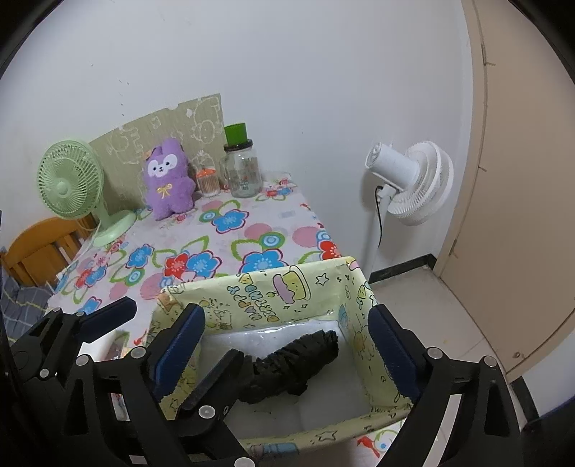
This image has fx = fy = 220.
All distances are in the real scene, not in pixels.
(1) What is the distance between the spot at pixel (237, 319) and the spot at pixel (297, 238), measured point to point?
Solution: roughly 21.1 centimetres
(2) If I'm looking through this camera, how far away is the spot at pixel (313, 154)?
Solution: roughly 66.7 centimetres
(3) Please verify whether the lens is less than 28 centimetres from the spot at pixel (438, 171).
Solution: no
